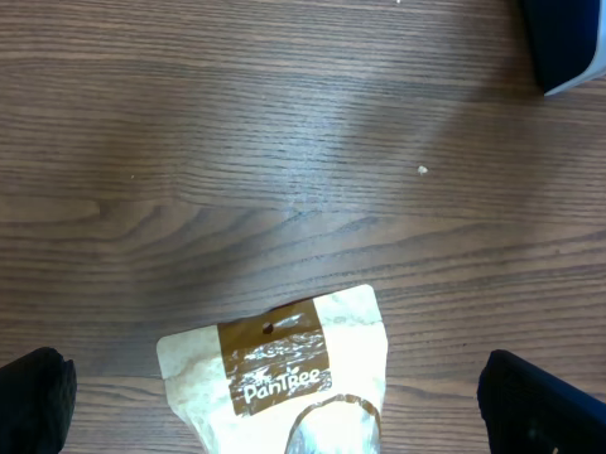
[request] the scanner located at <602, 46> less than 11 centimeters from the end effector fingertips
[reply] No.
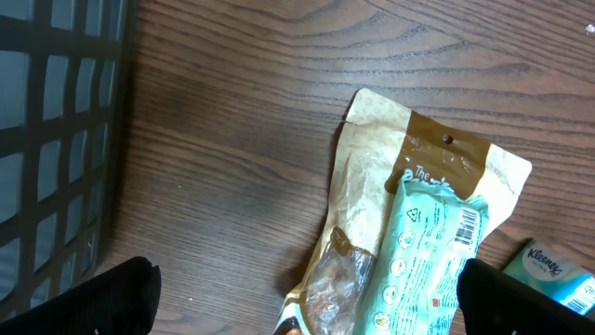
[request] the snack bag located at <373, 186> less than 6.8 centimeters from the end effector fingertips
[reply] No.
